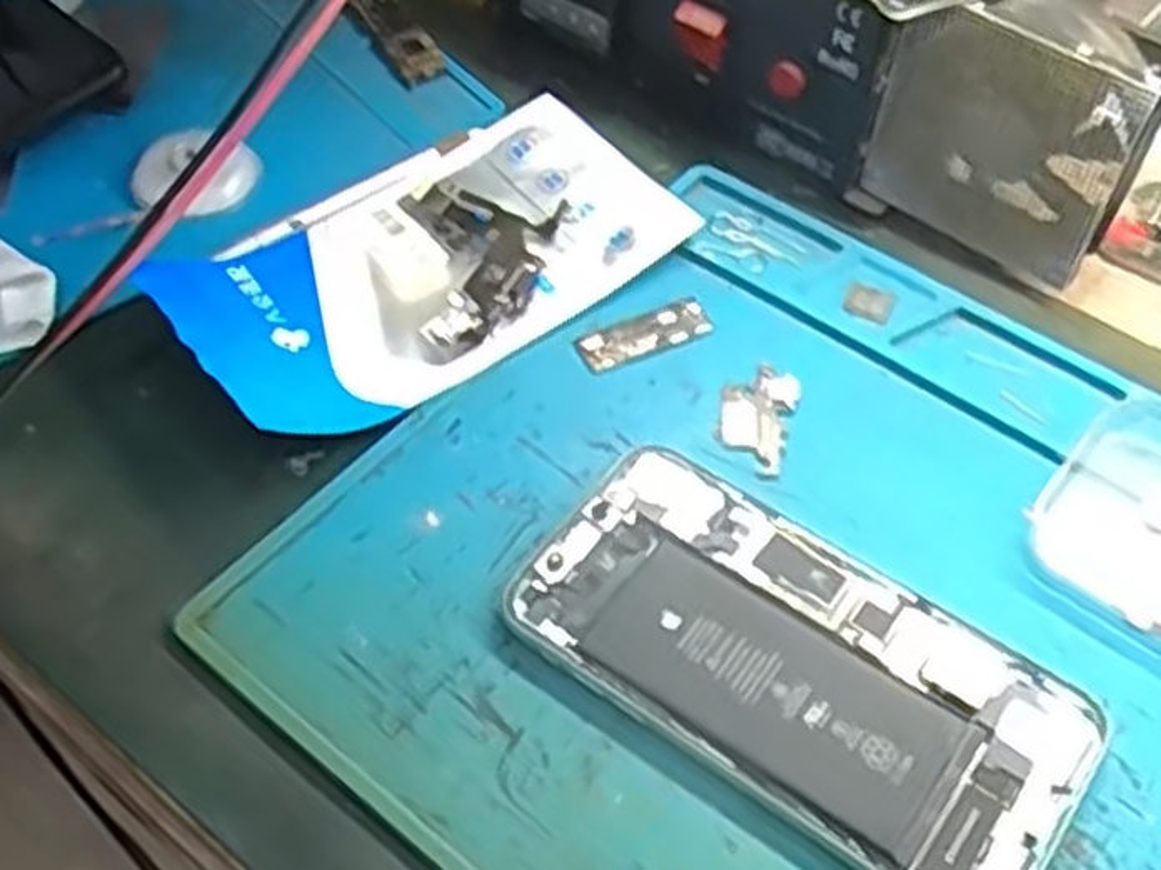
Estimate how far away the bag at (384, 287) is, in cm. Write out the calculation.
Edges: (203, 371), (652, 176)
Actual size ≈ 16.3 cm
Size in the image = √((652 − 203)² + (371 − 176)²) = 490 px
Focal length ≈ 1230 px
Depth = focal length × actual size ÷ size in the image = 1230 × 16.3 ÷ 490 = 40.9 cm
